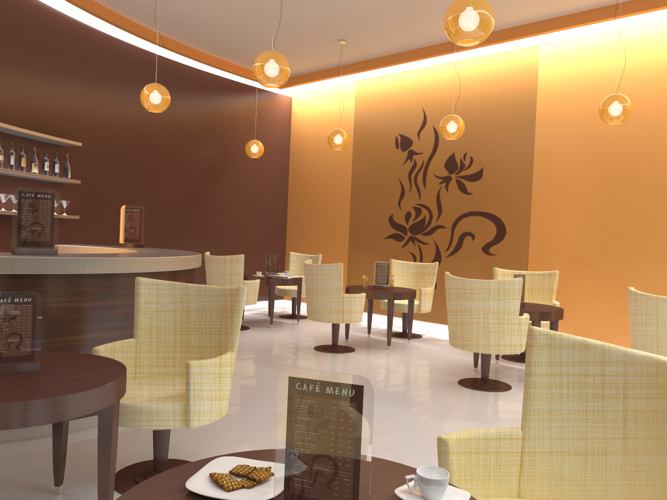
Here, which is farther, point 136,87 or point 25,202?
point 136,87

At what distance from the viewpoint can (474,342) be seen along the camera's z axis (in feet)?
16.3

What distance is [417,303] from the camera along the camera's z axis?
25.1 ft

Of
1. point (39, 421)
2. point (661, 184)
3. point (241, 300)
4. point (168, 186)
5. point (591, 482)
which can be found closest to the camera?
point (591, 482)

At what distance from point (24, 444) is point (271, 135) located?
756cm

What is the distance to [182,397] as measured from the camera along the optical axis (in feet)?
9.40

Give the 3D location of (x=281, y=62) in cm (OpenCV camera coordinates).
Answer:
(-42, -149, 459)

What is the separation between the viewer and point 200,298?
3.30 metres

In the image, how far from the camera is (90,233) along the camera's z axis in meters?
7.41

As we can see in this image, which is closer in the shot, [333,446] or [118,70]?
[333,446]

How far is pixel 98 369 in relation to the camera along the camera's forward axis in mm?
2483

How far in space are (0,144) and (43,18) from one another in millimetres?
1714

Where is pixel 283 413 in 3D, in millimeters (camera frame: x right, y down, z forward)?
(-105, 345, 1222)

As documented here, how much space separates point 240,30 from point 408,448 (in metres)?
6.12

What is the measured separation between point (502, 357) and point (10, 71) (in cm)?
621

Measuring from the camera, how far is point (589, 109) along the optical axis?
698 centimetres

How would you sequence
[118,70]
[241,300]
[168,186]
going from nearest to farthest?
1. [241,300]
2. [118,70]
3. [168,186]

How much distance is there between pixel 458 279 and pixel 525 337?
2.63 ft

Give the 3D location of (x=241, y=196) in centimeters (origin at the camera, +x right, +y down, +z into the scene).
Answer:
(-155, -90, 977)

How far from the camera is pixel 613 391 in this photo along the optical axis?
5.91 feet

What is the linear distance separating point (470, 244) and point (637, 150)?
7.79 feet

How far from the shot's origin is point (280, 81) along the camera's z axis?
4654mm
